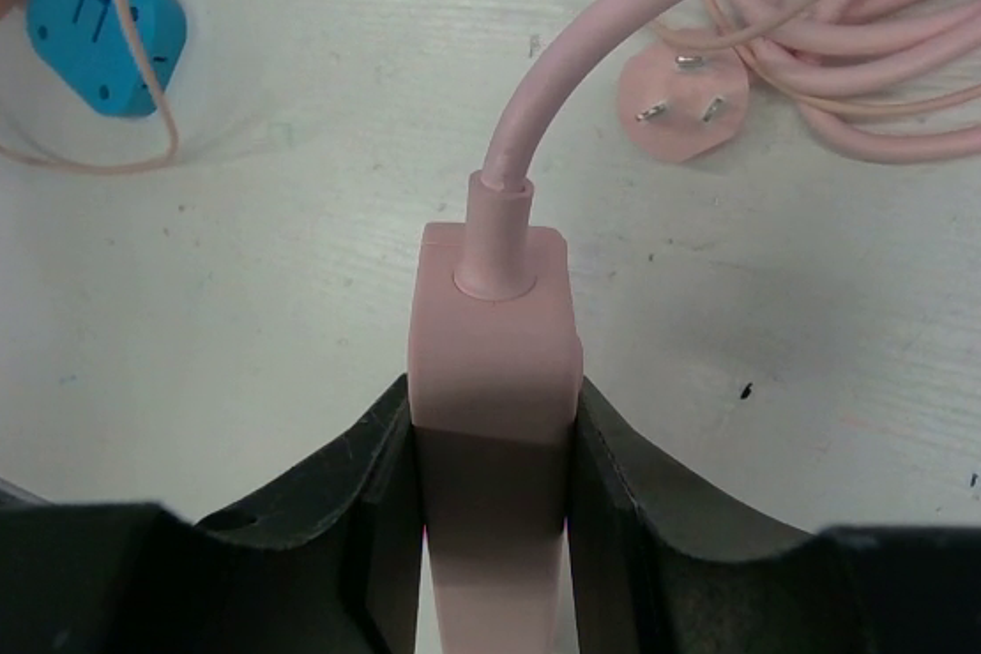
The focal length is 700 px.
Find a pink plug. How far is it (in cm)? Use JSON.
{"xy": [684, 101], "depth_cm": 20.2}
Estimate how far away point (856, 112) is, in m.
0.187
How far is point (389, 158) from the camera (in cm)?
25.1
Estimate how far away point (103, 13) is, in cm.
26.8
